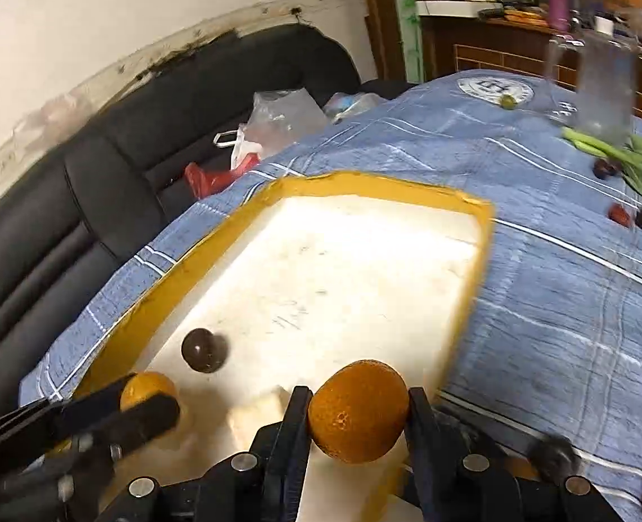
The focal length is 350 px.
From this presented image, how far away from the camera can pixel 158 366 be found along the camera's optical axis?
0.714 feet

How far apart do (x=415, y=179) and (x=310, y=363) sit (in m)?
0.186

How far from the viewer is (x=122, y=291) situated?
0.276 m

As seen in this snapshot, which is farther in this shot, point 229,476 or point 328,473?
point 328,473

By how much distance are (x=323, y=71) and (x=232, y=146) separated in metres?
0.464

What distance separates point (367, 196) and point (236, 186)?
6.20 inches

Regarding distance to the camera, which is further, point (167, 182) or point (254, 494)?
point (167, 182)

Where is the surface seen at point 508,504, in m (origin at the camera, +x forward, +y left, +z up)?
(0.051, -0.039, -0.050)

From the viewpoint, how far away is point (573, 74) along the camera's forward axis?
2.298 ft

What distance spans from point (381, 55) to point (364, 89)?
0.938 ft

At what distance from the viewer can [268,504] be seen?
6.2 centimetres

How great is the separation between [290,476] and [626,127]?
1.555 ft

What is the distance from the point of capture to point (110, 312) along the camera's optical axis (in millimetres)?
257

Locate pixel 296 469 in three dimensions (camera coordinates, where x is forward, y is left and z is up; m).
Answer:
(0.076, 0.007, -0.052)

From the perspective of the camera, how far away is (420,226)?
9.35 inches

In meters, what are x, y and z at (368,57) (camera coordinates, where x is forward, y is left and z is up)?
(1.459, -0.203, 0.998)

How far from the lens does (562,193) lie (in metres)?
0.253

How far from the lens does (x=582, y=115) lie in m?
0.306

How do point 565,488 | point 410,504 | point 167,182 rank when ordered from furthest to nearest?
point 167,182 → point 410,504 → point 565,488

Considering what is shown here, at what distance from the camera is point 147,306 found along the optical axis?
218mm

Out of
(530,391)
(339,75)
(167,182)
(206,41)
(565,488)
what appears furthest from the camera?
(339,75)

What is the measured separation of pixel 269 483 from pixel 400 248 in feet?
0.659
